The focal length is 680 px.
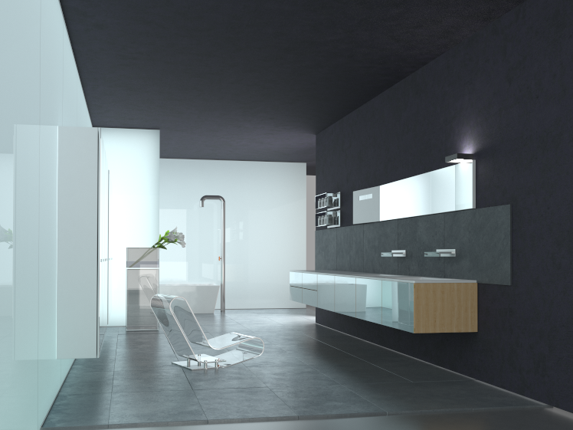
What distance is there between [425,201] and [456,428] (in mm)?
3823

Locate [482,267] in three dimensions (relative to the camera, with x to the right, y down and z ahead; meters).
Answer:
(2.08, 0.56, 7.29)

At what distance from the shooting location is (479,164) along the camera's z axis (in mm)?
7450

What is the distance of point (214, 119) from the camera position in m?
12.3

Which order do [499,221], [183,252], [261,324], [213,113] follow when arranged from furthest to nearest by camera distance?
[183,252] → [261,324] → [213,113] → [499,221]

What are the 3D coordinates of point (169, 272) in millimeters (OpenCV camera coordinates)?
(-2906, 1429, 16752)

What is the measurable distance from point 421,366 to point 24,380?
17.1 ft

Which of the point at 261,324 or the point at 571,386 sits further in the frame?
the point at 261,324

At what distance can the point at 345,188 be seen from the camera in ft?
39.0

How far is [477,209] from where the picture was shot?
24.3 ft

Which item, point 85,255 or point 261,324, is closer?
point 85,255

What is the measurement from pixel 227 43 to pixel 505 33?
119 inches

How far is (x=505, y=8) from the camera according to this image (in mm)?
6868

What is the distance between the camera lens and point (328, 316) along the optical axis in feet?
41.8

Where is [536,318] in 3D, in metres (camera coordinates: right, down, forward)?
(2.32, 0.96, 6.34)

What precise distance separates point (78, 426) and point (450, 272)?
460 centimetres

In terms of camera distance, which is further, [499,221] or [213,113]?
[213,113]

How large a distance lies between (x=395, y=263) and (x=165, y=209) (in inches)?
338

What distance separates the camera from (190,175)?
17.0 m

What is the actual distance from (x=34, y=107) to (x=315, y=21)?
3384mm

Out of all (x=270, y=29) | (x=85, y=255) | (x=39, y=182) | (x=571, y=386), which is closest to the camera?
(x=39, y=182)

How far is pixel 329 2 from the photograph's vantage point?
6678 mm

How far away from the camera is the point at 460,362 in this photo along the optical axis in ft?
25.4
